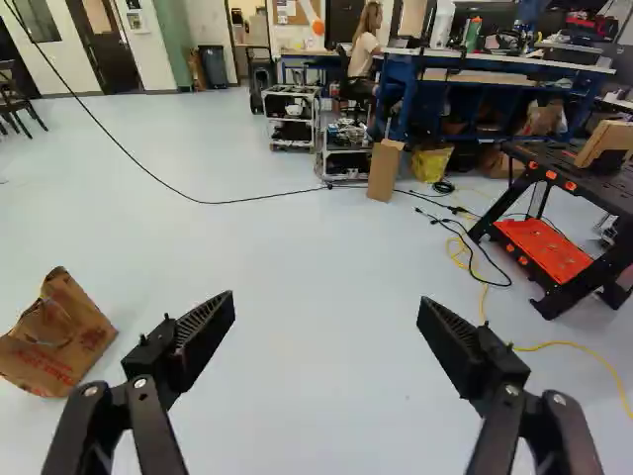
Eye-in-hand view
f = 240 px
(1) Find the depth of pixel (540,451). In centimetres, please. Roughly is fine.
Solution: Pixel (540,451) sits about 9 cm away.
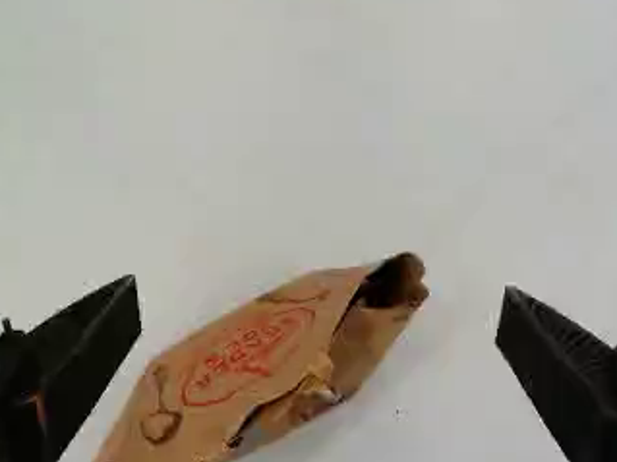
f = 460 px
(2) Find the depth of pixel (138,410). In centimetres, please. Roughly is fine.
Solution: Pixel (138,410) sits about 56 cm away.
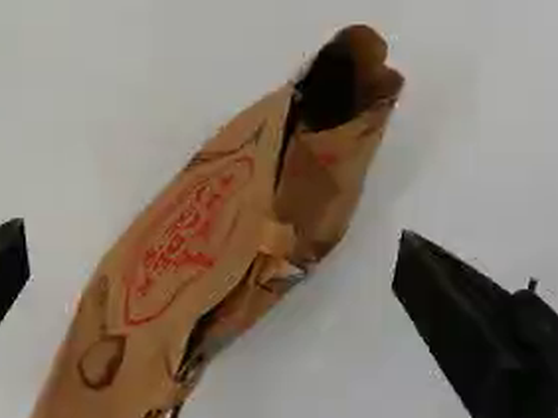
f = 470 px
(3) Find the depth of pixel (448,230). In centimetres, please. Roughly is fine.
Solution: Pixel (448,230) sits about 66 cm away.
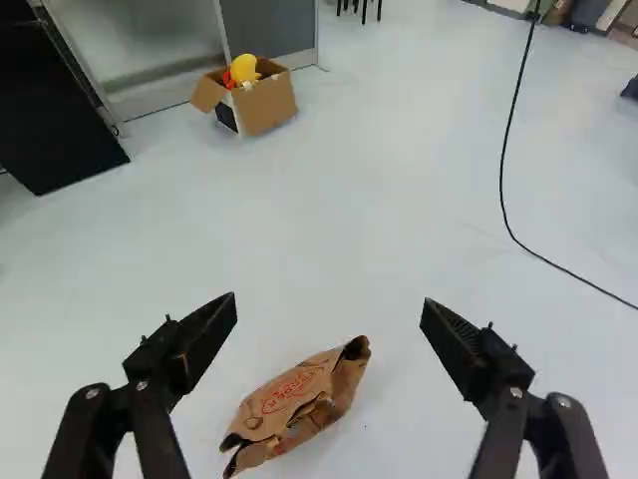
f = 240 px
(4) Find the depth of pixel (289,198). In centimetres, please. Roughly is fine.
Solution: Pixel (289,198) sits about 136 cm away.
